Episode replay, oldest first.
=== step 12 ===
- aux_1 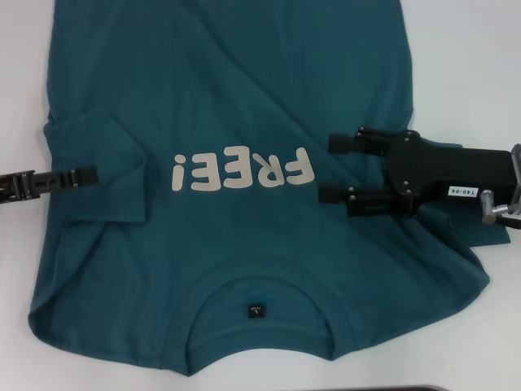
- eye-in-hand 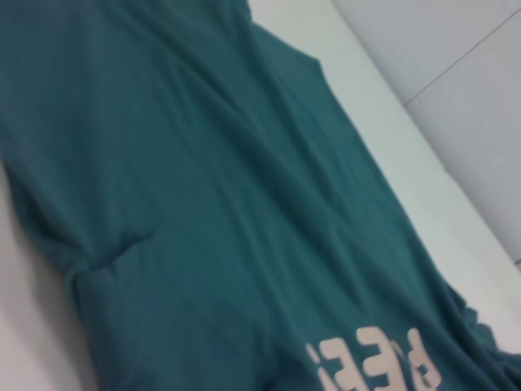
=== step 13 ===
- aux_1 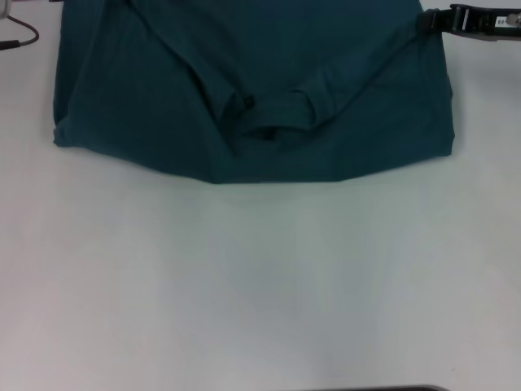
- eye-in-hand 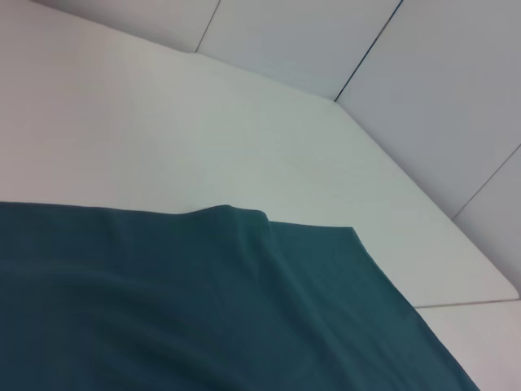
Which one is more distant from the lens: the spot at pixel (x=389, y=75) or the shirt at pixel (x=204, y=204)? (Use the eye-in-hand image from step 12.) the spot at pixel (x=389, y=75)
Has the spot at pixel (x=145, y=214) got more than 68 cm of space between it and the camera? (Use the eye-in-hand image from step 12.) no
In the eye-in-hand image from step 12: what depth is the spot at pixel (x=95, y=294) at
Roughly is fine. 21 cm
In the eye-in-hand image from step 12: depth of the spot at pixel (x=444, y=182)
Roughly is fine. 87 cm
